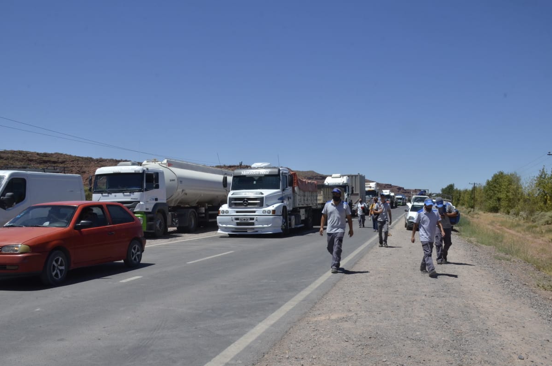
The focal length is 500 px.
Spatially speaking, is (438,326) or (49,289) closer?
(438,326)

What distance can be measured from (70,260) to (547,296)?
933 cm

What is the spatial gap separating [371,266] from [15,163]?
6857 centimetres

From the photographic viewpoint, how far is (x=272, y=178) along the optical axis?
22687 millimetres

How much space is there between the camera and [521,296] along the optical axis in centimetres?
897

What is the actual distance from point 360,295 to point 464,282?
2.78m

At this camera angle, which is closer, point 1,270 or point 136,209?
point 1,270

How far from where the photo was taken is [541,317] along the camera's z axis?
724 cm

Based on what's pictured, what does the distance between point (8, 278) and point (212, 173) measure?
737 inches

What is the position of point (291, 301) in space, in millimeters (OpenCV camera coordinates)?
(252, 1875, 7859)

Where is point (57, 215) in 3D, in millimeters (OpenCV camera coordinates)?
(-4487, 664, 10210)

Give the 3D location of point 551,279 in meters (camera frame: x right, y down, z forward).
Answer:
(7.33, 2.56, 13.25)

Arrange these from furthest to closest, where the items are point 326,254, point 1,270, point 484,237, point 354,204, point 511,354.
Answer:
1. point 354,204
2. point 484,237
3. point 326,254
4. point 1,270
5. point 511,354

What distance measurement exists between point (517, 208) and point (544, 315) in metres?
77.6

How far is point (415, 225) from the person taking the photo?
10821 mm

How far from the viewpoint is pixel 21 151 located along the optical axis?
78.1m

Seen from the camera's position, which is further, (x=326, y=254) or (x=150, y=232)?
(x=150, y=232)

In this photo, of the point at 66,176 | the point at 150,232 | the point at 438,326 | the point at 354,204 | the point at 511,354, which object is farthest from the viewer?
the point at 354,204

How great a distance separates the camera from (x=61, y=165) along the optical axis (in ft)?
254

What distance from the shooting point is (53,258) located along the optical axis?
9221 millimetres

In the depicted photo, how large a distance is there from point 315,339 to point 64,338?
289 cm

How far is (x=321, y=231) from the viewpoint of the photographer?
37.2ft

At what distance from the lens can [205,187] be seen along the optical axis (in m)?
26.6
